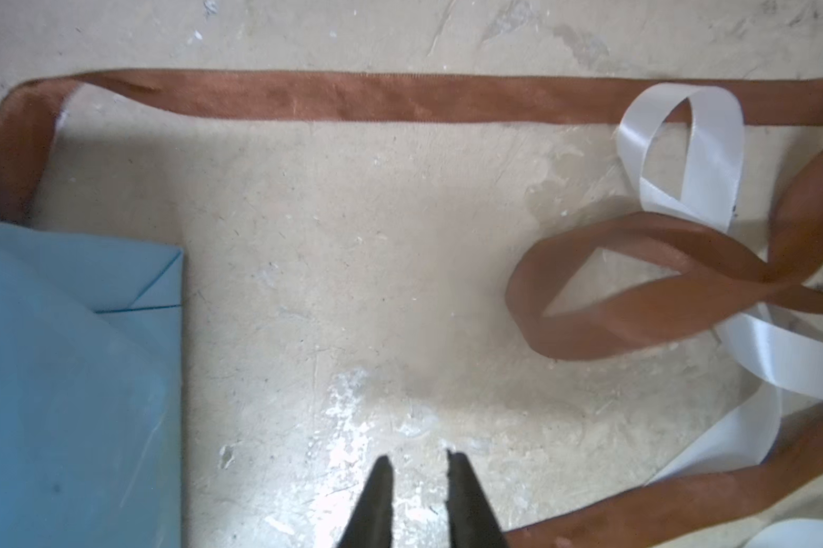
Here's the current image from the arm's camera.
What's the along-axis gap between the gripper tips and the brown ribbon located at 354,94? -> 11.7 centimeters in the pointing direction.
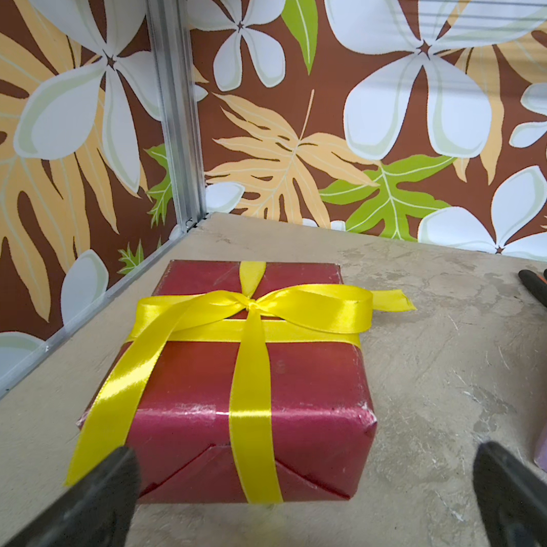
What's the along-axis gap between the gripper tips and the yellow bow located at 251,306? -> 11.8 centimeters in the pointing direction.
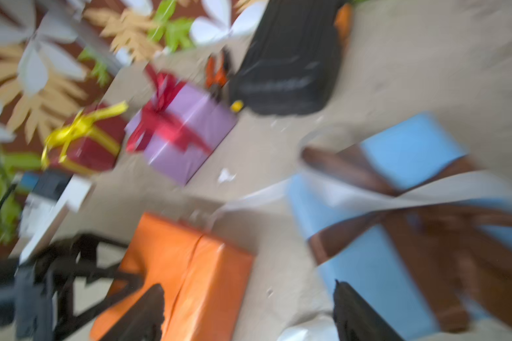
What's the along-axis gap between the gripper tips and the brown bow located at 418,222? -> 5.8 centimeters in the pointing direction.
